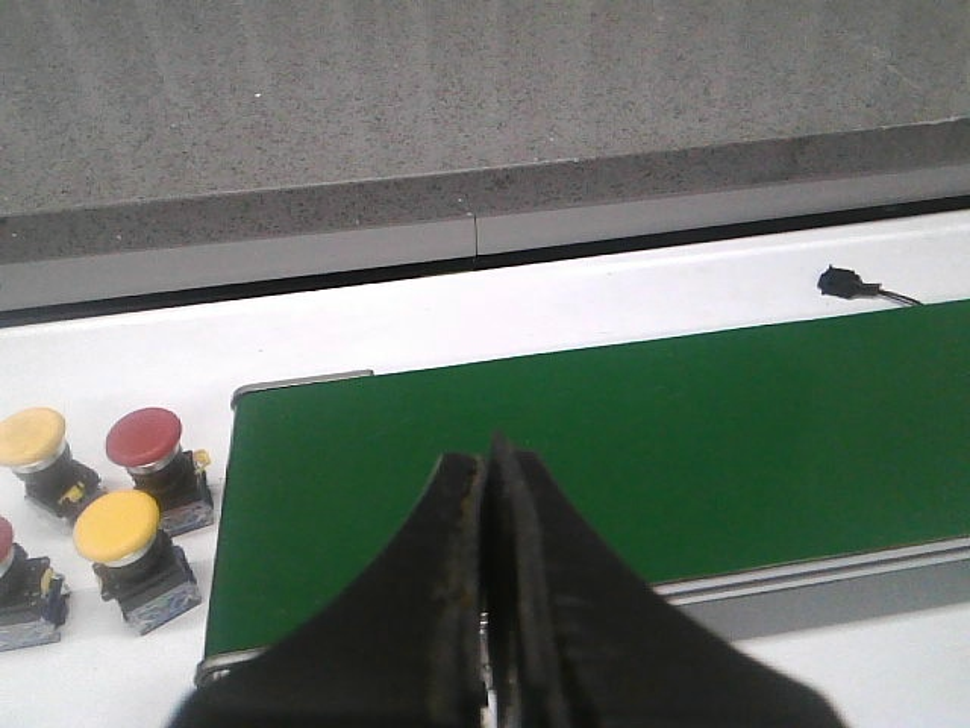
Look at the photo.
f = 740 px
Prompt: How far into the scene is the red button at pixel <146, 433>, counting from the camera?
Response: The depth is 39.4 centimeters.

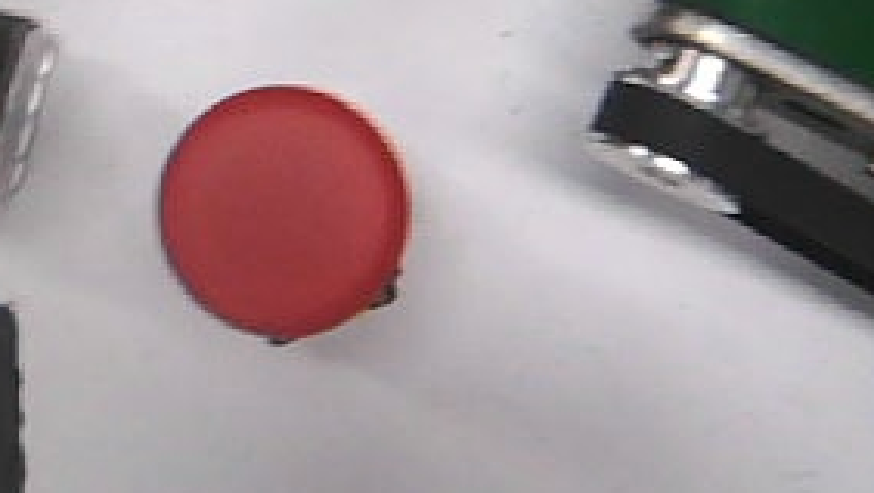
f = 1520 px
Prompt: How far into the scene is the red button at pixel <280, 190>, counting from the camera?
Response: The depth is 22.9 centimeters.

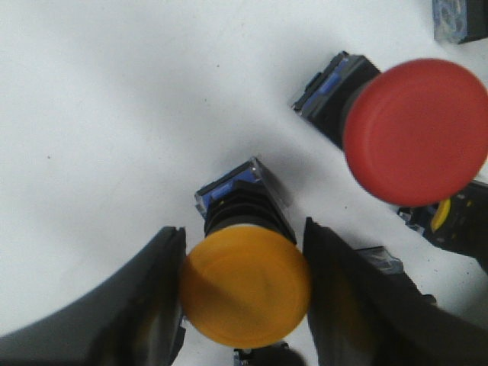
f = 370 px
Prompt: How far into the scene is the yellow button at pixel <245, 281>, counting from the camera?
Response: The depth is 10.1 centimeters.

